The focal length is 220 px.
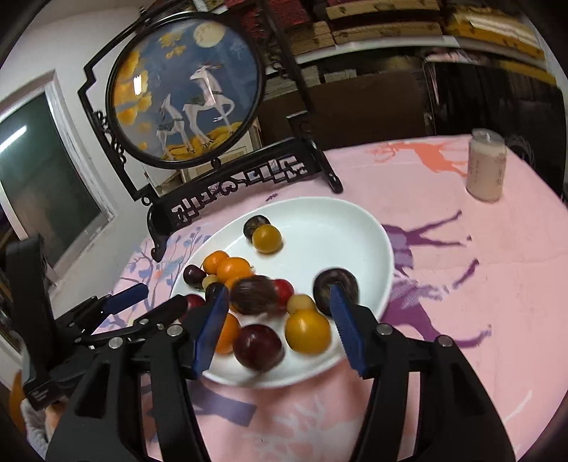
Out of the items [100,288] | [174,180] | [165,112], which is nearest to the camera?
[165,112]

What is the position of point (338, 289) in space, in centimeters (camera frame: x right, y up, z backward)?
(3.1, -3.0, -11.0)

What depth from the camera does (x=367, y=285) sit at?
18.5 centimetres

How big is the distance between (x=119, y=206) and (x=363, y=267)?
1337 mm

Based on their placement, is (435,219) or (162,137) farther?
(162,137)

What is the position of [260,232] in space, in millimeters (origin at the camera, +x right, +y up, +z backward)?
(-26, -1, -272)

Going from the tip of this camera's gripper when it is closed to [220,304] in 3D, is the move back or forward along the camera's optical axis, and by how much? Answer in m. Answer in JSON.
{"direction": "back", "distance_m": 0.025}

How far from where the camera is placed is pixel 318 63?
813 mm

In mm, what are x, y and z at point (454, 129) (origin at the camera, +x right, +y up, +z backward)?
(762, 452, -652)

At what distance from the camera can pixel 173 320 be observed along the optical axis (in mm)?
147

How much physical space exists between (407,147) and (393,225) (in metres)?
0.259

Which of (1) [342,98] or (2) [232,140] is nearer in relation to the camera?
(2) [232,140]

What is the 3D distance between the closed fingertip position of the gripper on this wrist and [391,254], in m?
0.108

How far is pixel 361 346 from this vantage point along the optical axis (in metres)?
0.070

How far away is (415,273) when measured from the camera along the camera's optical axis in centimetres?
18.5

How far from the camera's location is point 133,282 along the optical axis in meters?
0.369

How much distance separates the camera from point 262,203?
40.5 centimetres

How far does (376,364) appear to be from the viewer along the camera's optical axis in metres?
0.061

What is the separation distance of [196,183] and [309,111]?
9.82 inches

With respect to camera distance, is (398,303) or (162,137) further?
(162,137)

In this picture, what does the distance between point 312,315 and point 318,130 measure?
1.011 metres

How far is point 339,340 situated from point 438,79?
3.297 ft

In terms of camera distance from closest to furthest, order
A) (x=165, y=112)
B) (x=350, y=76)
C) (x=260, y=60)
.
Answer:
(x=260, y=60), (x=165, y=112), (x=350, y=76)

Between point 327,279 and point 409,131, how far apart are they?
0.967m

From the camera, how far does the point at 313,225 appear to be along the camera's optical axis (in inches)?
11.37

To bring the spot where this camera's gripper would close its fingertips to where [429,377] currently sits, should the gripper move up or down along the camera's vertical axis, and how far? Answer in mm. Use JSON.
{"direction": "down", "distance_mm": 18}

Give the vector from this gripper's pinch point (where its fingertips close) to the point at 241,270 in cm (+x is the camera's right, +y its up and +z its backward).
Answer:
(-4.5, -0.6, -11.0)
